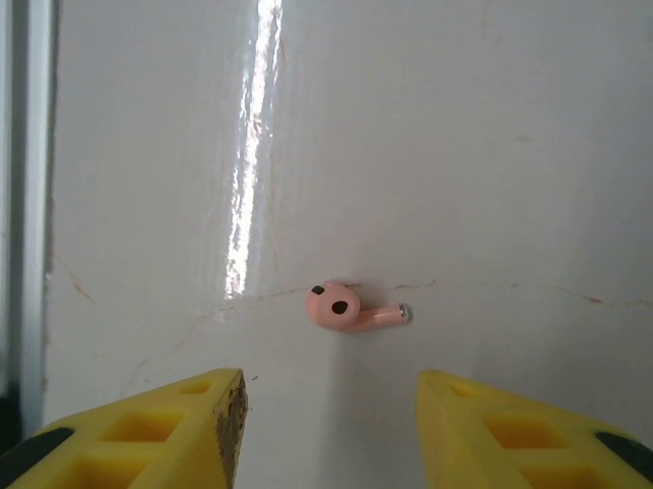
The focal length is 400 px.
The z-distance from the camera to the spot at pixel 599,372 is 12 cm.
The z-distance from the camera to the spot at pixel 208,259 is 14 cm.
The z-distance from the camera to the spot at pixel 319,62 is 13 cm.
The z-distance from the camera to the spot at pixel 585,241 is 12 cm.
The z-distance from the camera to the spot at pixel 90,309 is 16 cm.
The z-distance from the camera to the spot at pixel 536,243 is 12 cm.
